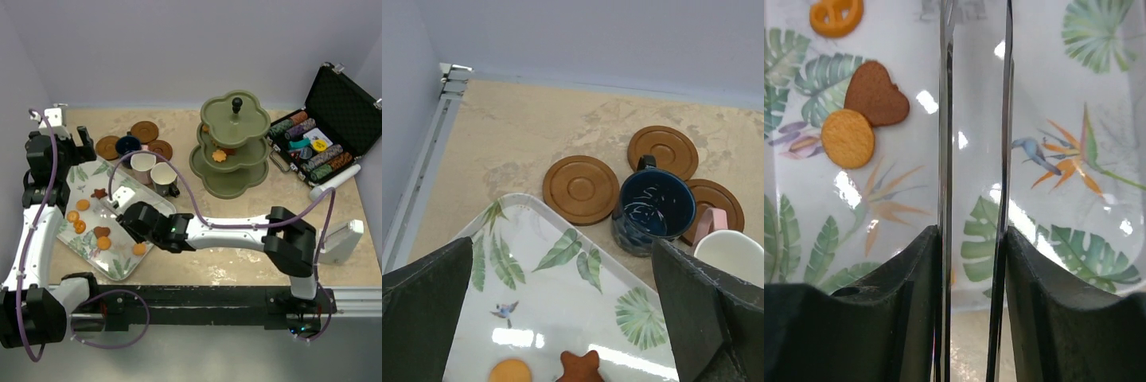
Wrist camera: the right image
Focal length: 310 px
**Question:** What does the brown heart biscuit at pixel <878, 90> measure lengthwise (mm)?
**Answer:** 49

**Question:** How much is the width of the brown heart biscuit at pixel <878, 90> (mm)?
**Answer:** 35

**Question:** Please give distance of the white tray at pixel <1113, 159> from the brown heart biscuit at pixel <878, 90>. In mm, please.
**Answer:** 188

